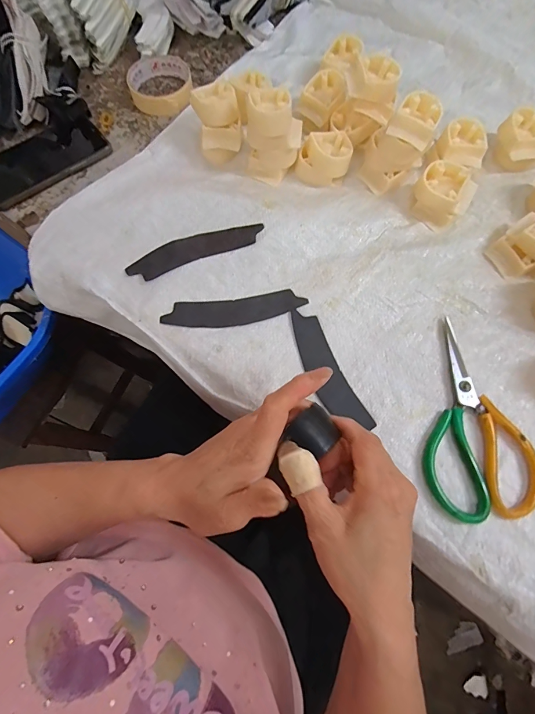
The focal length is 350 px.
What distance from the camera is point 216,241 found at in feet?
1.297

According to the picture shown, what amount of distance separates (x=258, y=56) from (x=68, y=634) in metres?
0.667

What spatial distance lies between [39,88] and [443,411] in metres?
0.619

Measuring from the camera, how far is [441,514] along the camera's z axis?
31.8 cm

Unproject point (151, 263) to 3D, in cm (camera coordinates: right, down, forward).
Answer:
(-12.8, -10.3, 38.3)

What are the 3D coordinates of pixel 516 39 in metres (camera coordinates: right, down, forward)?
(0.371, -0.474, 0.528)

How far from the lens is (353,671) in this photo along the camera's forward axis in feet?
0.745

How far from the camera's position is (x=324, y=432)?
0.249 meters

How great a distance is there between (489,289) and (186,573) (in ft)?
1.364

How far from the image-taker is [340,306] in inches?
15.05

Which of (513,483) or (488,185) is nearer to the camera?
(513,483)

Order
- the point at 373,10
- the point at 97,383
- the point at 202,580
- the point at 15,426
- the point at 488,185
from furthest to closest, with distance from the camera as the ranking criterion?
the point at 97,383 → the point at 15,426 → the point at 373,10 → the point at 488,185 → the point at 202,580

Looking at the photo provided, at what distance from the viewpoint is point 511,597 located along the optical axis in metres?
0.298

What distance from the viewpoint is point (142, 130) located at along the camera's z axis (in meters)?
0.472

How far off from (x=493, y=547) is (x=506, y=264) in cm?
29.7

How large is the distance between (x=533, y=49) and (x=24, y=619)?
0.860m

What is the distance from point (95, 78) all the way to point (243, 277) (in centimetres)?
39.9

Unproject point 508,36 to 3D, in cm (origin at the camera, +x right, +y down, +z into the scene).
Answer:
(36.0, -48.0, 53.0)

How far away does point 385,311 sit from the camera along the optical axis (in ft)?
1.251

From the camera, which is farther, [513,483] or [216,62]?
[216,62]

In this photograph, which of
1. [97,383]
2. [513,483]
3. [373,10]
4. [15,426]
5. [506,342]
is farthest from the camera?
[97,383]

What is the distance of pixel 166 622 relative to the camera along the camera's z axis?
249 mm

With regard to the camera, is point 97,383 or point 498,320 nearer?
point 498,320
